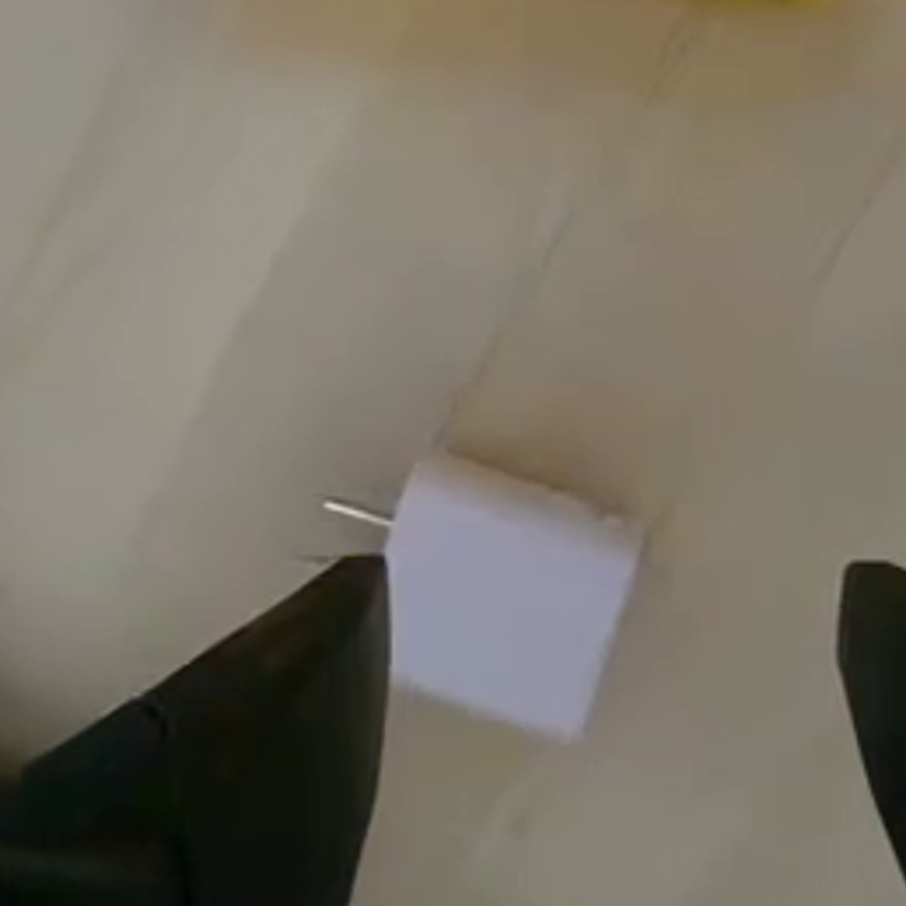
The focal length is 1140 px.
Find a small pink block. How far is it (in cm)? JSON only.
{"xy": [515, 592], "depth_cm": 20.5}
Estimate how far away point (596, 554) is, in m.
0.204
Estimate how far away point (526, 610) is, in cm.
20.5
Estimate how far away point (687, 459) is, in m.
0.222
